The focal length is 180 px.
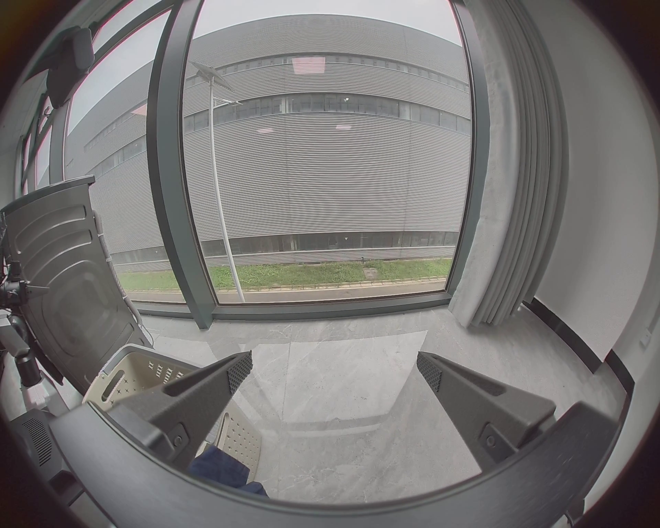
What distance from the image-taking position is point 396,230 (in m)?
0.843

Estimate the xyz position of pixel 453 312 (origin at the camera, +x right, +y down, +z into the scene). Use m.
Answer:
(0.668, 0.265, 0.838)

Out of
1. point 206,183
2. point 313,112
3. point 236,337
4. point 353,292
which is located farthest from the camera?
point 353,292

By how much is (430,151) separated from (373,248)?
1.800 feet

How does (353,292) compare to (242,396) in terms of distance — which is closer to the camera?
(242,396)

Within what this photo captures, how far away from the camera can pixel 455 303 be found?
82.0 cm

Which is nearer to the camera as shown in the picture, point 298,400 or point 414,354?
point 298,400

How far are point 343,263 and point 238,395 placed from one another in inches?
29.08

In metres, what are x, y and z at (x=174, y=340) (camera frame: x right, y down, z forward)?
(-0.826, 0.408, 0.713)

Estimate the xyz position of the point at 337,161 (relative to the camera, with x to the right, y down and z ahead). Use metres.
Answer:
(0.029, -0.430, 0.688)

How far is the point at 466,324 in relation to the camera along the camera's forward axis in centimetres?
74.7

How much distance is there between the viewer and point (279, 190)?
0.720 meters

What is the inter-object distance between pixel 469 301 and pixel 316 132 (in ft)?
3.401

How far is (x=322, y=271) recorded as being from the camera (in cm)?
90.4

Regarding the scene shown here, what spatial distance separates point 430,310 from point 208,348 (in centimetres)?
120.0

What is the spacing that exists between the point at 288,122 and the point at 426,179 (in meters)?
0.667

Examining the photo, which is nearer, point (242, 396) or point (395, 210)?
point (242, 396)

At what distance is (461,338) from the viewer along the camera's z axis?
734 millimetres

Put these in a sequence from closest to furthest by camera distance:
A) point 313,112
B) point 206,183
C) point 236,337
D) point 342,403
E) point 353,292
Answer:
point 342,403 < point 313,112 < point 206,183 < point 236,337 < point 353,292

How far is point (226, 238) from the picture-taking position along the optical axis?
2.501 feet

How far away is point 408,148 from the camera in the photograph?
2.223 feet

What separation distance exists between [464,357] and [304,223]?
0.953 meters

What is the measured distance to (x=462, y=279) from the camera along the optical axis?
0.777 metres
